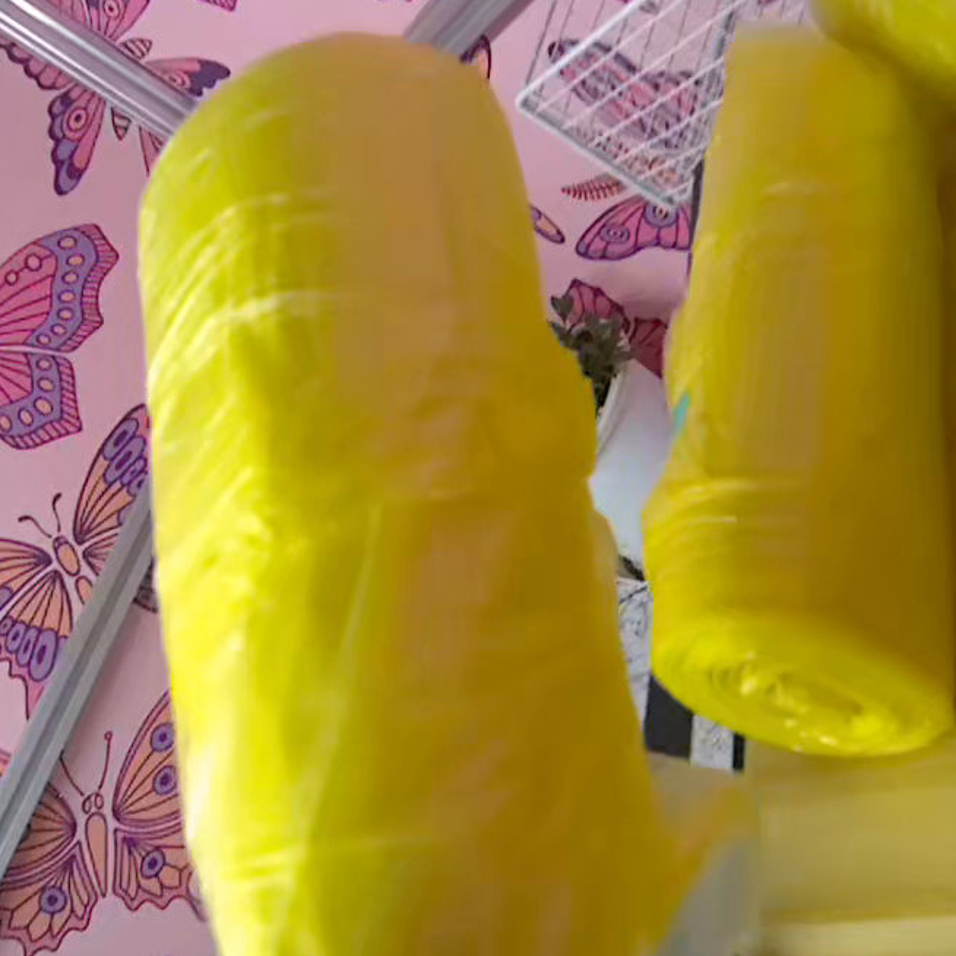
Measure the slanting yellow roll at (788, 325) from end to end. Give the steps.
True size: about 14.8 cm
Endpoints: (776, 30), (807, 750)
Apparent size = sqrt((807 - 776)^2 + (750 - 30)^2) = 721 px
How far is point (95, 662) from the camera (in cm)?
78.5
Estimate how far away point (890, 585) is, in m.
0.162
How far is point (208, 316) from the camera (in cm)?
8.6
